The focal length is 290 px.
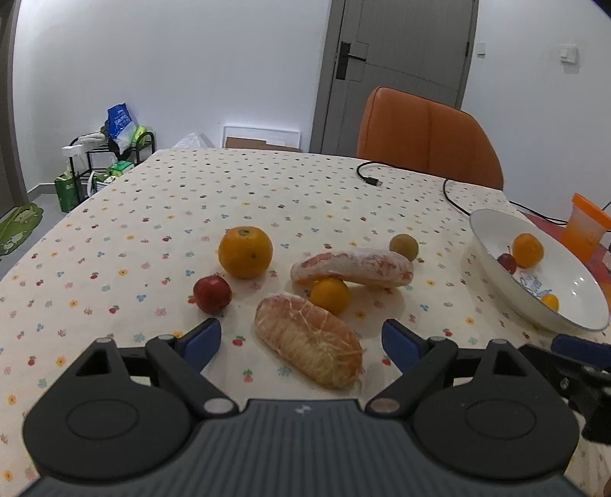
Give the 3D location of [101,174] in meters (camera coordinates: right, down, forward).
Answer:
(-1.178, -0.473, 1.314)

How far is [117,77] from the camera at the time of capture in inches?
50.21

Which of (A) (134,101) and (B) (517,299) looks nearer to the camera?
(B) (517,299)

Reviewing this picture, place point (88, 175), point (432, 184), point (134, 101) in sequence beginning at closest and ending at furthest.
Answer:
point (432, 184), point (134, 101), point (88, 175)

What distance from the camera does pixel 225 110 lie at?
148.0 centimetres

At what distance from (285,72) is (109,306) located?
63.08 inches

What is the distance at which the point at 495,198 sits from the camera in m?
0.47

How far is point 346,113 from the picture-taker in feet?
4.86

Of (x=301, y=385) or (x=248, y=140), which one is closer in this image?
(x=301, y=385)

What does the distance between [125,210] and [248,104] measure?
146.9 centimetres

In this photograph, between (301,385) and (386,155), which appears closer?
(301,385)

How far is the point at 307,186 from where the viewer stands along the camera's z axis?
356 mm

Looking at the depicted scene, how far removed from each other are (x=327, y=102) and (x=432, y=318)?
1.55 m

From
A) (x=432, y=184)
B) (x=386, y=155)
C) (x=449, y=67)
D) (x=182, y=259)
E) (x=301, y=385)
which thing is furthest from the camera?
(x=449, y=67)

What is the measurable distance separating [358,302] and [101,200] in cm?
30.5

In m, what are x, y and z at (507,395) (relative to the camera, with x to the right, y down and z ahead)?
(0.053, 0.037, 0.053)

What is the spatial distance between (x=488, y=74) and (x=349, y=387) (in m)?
1.72

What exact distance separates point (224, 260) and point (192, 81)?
1.67m

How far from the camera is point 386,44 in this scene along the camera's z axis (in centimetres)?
122.5

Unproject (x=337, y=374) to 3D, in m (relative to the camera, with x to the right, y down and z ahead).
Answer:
(0.018, 0.061, 0.137)

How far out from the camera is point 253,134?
1547 mm

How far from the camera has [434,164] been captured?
0.66 m

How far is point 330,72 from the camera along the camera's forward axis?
4.406 feet
